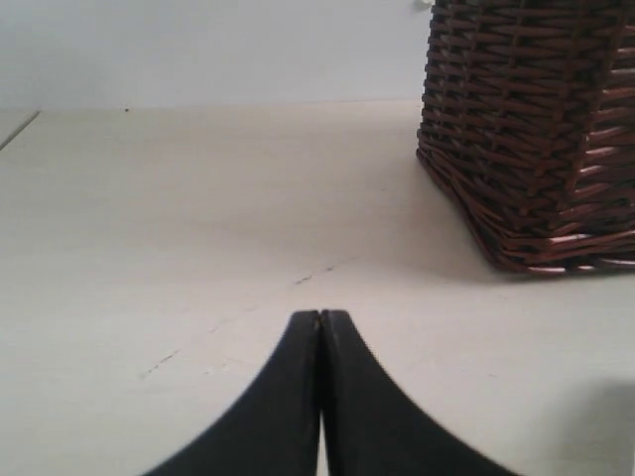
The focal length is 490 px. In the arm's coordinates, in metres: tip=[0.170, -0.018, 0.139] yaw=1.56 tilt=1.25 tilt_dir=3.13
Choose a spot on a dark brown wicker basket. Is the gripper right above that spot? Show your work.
Dark brown wicker basket: pixel (537, 130)
Going straight down, the gripper lands: below the picture
Offset right in the picture: about 0.151 m
Offset up in the picture: about 0.227 m
Picture right, in the arm's axes = (cos(yaw), sin(yaw)) = (cos(1.56), sin(1.56)) = (0.011, 1.000)
Picture up, in the arm's axes = (-sin(yaw), cos(yaw)) = (-1.000, 0.011)
Move = offset right * picture right + offset up * picture up = 0.151 * (0.011, 1.000) + 0.227 * (-1.000, 0.011) = (-0.225, 0.153) m
New position = tip + move = (0.170, -0.018) + (-0.225, 0.153) = (-0.055, 0.135) m
Length of the move = sqrt((-0.225)^2 + 0.153^2) = 0.272 m
Lined up (within 0.02 m)? 0.272 >= 0.02, so no
